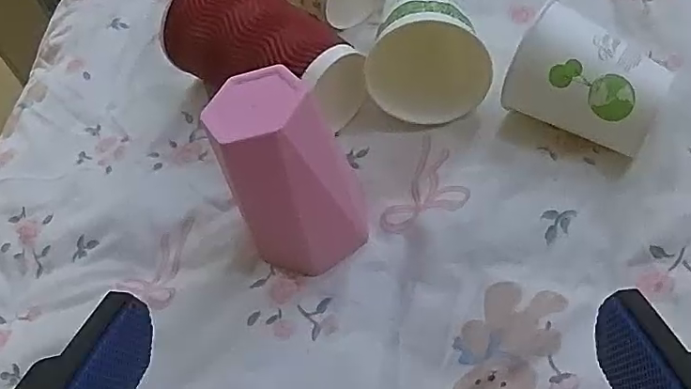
[INFO] the pink cup at pixel column 294, row 187_width (cm): 5.6
[INFO] sensor-to-pink cup at pixel column 294, row 187 distance (cm): 26.3
[INFO] object length the pink cup at pixel column 294, row 187 (cm): 11.0
